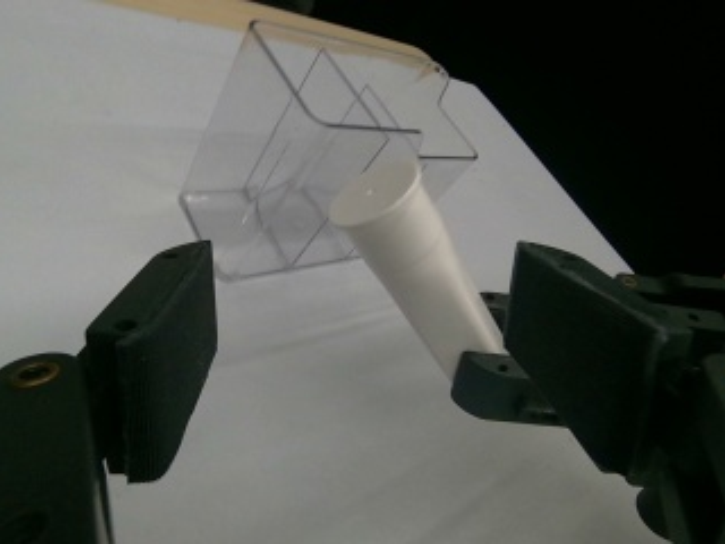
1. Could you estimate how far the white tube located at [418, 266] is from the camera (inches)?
Roughly 5.5 in
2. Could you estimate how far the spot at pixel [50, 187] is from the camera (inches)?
Roughly 8.4 in
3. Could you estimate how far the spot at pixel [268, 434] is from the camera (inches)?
Roughly 8.1 in
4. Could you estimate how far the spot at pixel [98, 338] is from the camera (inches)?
Roughly 2.6 in
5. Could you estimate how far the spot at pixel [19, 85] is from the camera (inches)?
Roughly 9.4 in
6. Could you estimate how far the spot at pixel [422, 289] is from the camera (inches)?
Roughly 5.7 in
